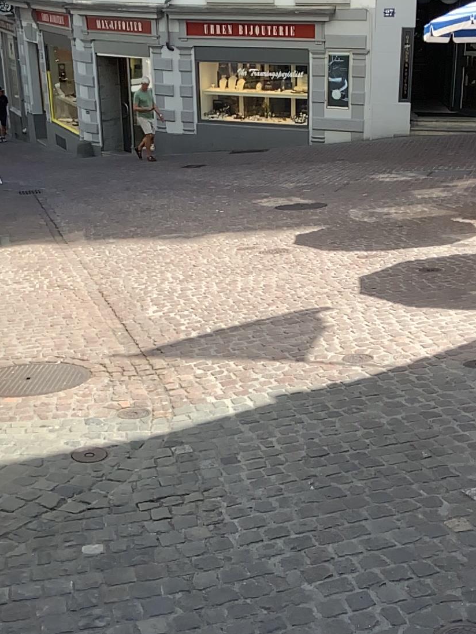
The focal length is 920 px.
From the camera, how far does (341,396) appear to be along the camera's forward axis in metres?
4.71

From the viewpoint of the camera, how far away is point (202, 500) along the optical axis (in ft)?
12.1

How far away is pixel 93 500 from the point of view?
371cm

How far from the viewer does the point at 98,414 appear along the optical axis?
15.3ft

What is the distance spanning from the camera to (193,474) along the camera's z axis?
3.92m

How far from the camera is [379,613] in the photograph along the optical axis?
2.82 m

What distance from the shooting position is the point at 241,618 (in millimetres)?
2859

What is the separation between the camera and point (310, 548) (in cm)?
324

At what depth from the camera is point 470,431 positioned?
4.18m
